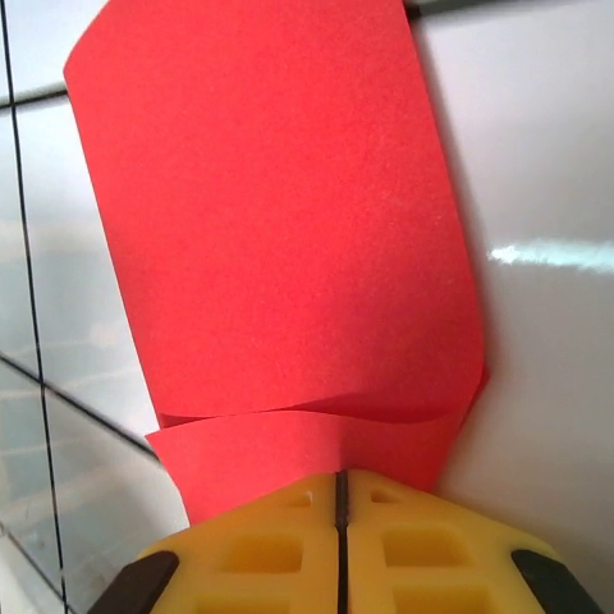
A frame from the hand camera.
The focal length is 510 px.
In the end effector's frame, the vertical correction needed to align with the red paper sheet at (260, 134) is 6 cm up.
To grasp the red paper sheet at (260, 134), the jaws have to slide left.
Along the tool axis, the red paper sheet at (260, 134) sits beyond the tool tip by 3 cm.
